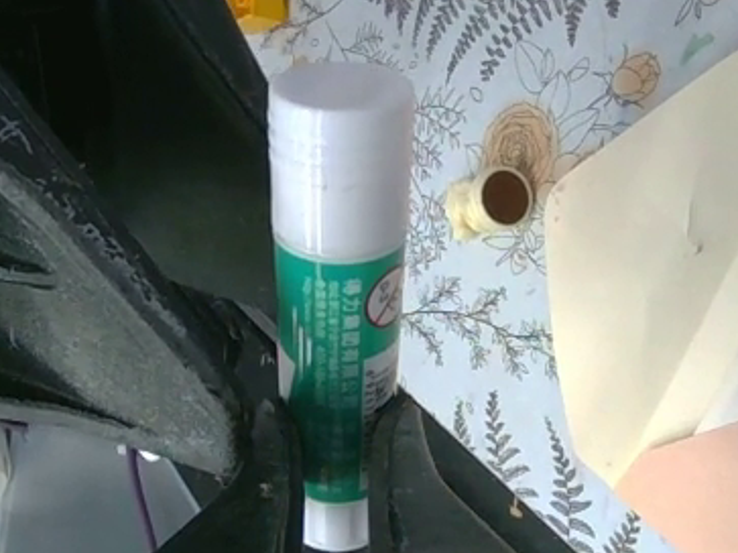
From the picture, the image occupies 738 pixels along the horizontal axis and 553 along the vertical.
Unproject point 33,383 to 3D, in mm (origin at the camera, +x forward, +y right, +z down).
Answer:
(134, -52, 16)

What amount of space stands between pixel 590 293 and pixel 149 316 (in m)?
0.20

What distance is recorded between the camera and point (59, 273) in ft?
0.40

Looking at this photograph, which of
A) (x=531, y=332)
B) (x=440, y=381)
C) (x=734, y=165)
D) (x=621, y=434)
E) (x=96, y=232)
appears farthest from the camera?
(x=440, y=381)

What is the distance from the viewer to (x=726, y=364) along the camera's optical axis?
26.3 cm

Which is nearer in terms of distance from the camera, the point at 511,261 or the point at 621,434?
the point at 621,434

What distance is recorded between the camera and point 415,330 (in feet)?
1.26

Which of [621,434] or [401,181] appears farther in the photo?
[621,434]

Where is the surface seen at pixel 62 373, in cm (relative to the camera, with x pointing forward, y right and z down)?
(13.0, -4.6, 1.4)

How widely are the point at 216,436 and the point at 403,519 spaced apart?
0.04 m

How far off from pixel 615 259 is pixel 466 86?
0.12 metres

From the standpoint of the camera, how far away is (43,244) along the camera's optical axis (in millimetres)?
121

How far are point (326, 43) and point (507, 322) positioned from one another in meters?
0.19

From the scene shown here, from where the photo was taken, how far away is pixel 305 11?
47.2 centimetres

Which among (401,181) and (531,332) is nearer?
(401,181)

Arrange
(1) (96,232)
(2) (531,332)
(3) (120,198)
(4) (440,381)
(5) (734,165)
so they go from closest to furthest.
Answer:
(1) (96,232), (3) (120,198), (5) (734,165), (2) (531,332), (4) (440,381)

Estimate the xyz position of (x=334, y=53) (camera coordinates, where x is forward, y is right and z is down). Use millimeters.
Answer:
(448, -18, -112)

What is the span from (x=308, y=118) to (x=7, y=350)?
6.2 centimetres

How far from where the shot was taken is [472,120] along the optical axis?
1.190 ft

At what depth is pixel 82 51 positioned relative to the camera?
161 millimetres

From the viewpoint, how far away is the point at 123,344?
0.395 ft

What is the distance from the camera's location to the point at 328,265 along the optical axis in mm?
122

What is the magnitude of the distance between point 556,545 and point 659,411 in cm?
7.2
